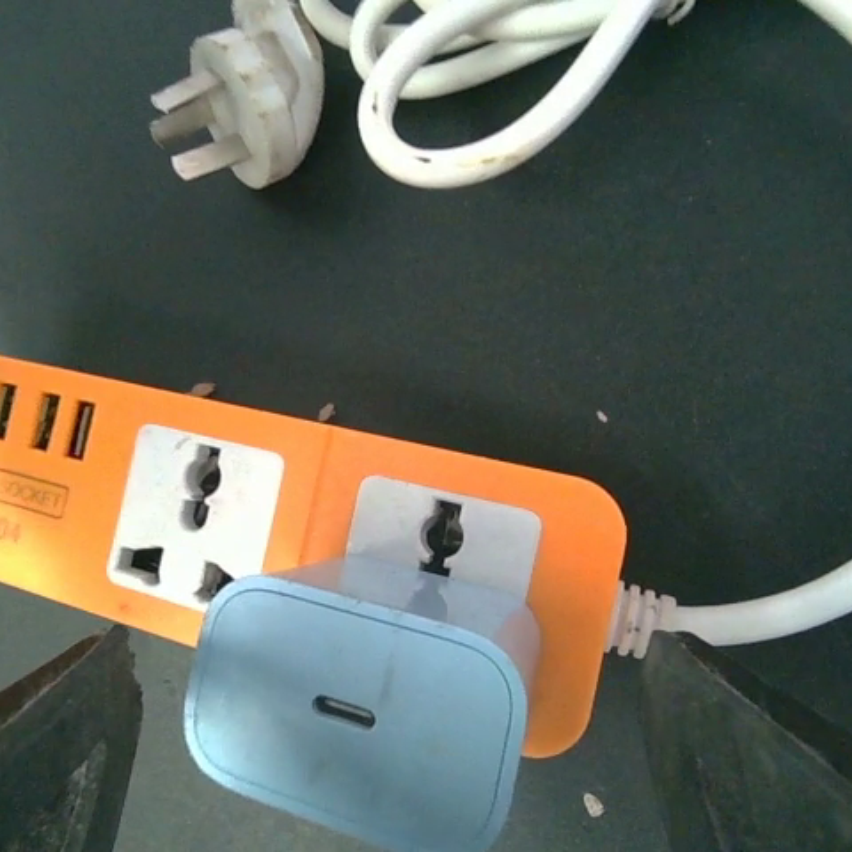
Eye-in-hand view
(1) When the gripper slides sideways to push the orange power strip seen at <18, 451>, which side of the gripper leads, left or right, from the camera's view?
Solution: left
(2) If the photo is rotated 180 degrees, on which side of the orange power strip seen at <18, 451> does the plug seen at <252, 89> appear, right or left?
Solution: left
